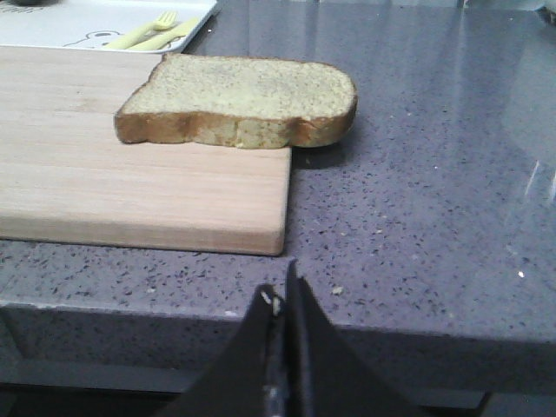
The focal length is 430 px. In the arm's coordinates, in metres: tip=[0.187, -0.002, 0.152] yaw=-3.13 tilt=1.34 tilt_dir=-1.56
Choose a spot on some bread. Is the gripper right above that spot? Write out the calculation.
Bread: at (241, 102)
Spot straight below the gripper: (286, 409)
Offset right in the image ≈ -0.025 m
Offset up in the image ≈ 0.178 m
Image right, in the arm's axes = (cos(yaw), sin(yaw)) = (cos(-3.13), sin(-3.13)) = (-1.000, -0.012)
Image up, in the arm's axes = (-sin(yaw), cos(yaw)) = (0.012, -1.000)
Move = offset right × image right + offset up × image up = -0.025 × (-1.000, -0.012) + 0.178 × (0.012, -1.000) = (0.027, -0.178) m
Target = tip + move = (0.187, -0.002) + (0.027, -0.178) = (0.214, -0.180) m
Length of the move = √(0.027² + (-0.178)²) = 0.180 m
Lined up (within 0.02 m)? 0.180 ≥ 0.02, so no
